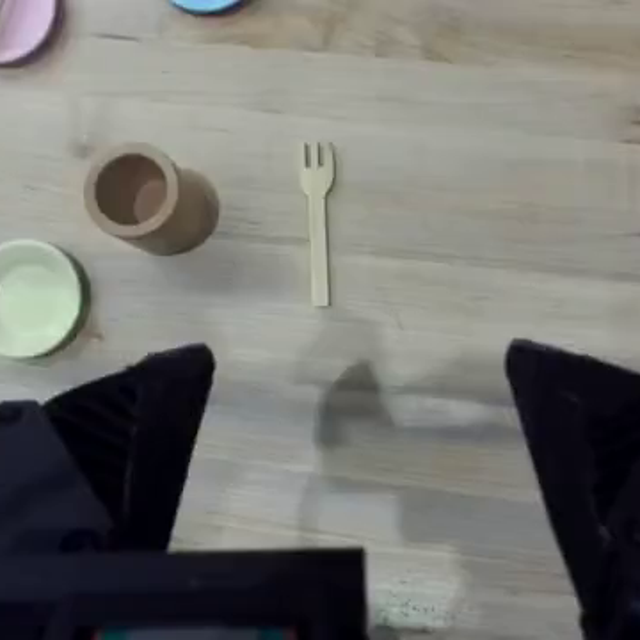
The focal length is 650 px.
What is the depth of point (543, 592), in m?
0.402
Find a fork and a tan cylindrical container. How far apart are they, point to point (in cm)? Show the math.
Fork: pixel (317, 152), depth ≈ 43.6 cm
Tan cylindrical container: pixel (159, 228), depth ≈ 38.8 cm
Offset in the image plane ≈ 10.8 cm
Depth offset = 43.6 − 38.8 = 4.8 cm
Total distance = √(offset in the image plane² + depth offset²) = √(10.8² + 4.8²) = 11.8 cm
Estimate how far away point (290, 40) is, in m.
0.447
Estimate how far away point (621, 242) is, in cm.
42.0
